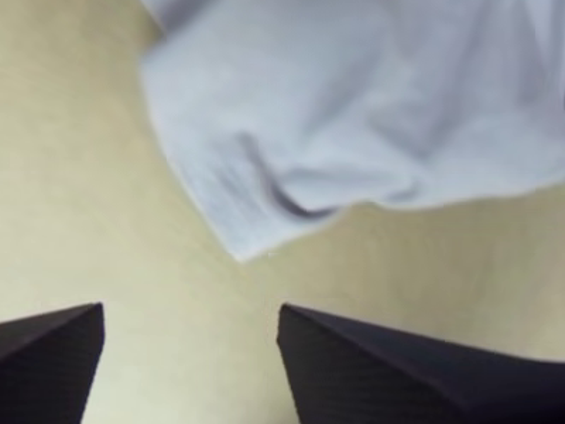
Length of the straight line joining the surface at column 115, row 238 and the surface at column 372, row 366? I need it in cm.
14.5 centimeters.

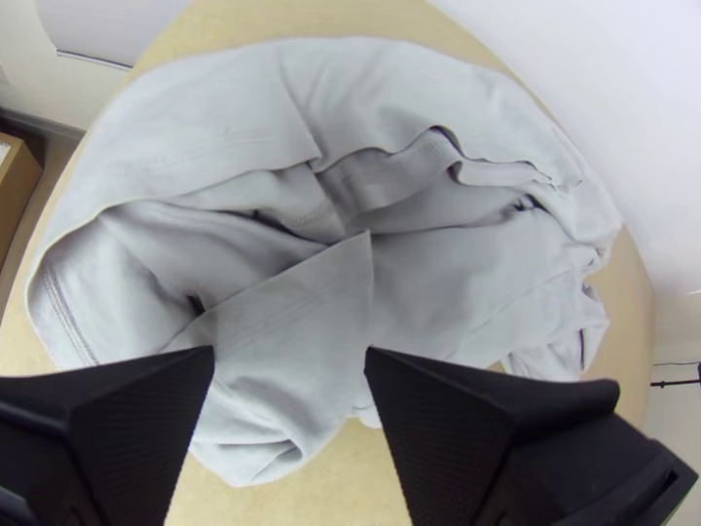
Length of the straight line joining the surface at column 277, row 281 and the surface at column 210, row 86? I need it in cm.
9.3 centimeters.

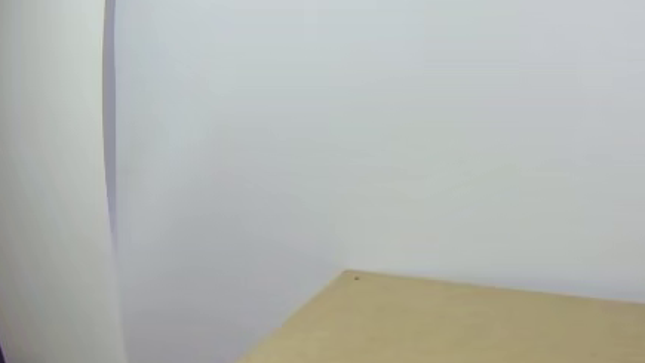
Length of the straight line joining the surface at column 86, row 310 and the surface at column 248, row 141? I need it in cm.
45.5 centimeters.

